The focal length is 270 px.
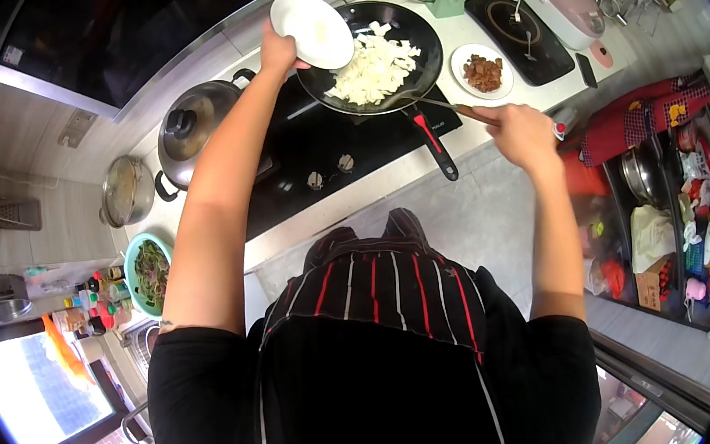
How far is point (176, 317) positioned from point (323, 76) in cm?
63.0

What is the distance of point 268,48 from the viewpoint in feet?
1.12

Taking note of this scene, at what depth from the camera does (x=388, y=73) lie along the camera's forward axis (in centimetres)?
61.0

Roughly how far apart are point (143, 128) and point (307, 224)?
0.66 metres

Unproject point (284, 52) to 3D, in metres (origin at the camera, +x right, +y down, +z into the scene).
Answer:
(-0.111, -0.262, 0.349)

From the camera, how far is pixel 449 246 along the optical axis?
57.04 inches

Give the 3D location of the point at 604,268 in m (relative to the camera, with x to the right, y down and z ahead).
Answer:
(1.528, 0.304, 1.090)

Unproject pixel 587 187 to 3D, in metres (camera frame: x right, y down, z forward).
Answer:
(1.331, -0.180, 1.099)

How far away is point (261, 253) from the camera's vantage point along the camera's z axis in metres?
0.73

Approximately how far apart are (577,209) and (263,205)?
167.3cm

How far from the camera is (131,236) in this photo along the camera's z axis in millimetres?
815

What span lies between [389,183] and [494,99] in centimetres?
41.8

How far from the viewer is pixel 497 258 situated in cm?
139.3

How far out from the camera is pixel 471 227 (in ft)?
4.59

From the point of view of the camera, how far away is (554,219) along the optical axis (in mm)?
270

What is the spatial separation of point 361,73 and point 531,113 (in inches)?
18.01

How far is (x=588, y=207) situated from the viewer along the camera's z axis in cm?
114.2
